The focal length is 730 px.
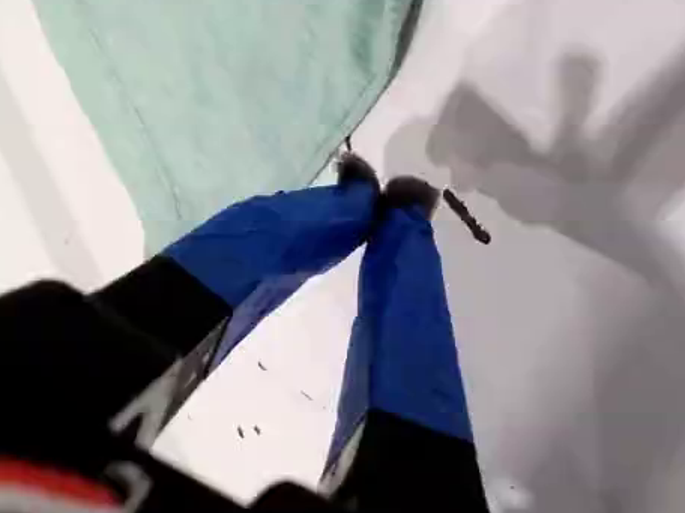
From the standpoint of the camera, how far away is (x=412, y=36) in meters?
0.18

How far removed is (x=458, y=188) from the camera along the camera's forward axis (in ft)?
0.60

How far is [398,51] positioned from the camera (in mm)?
187

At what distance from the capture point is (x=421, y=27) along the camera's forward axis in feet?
0.59

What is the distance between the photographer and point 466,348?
0.19 meters

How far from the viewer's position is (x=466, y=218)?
184mm
